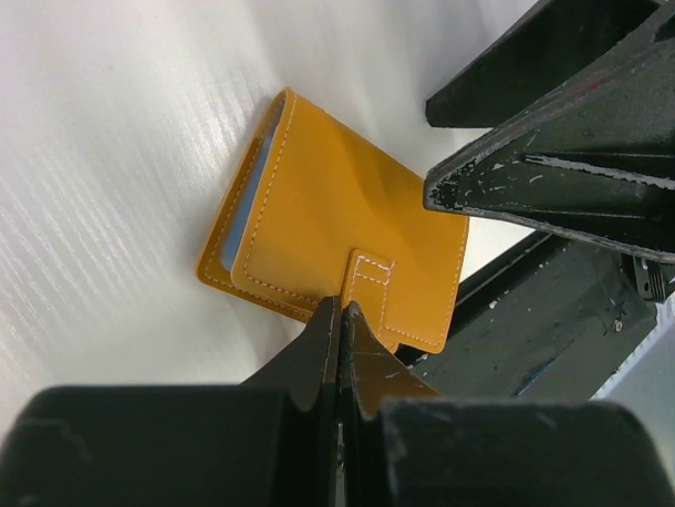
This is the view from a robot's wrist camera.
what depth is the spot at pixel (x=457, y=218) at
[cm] Around 19.5 cm.
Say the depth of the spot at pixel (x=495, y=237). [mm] The spot at pixel (x=495, y=237) sits about 240 mm away.
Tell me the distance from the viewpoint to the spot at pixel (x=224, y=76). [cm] The camera is 15.6 cm from the spot at pixel (x=224, y=76).
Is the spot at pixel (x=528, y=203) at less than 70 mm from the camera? No
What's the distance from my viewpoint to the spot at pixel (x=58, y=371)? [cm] It's roughly 14.0 cm from the lens.
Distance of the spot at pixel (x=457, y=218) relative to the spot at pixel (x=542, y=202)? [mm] approx 56 mm
